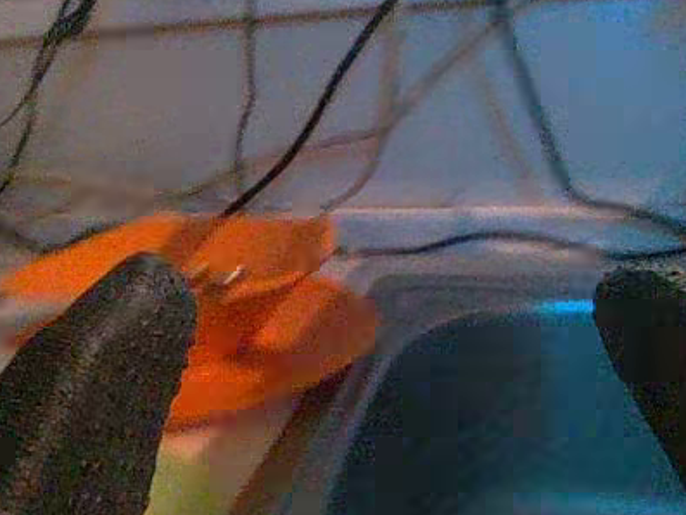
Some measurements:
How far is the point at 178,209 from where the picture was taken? 61.8 cm
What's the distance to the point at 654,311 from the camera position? 9.2 cm
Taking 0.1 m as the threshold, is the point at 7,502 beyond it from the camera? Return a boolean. false
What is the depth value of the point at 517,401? 48.7 cm
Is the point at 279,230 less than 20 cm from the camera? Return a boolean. false
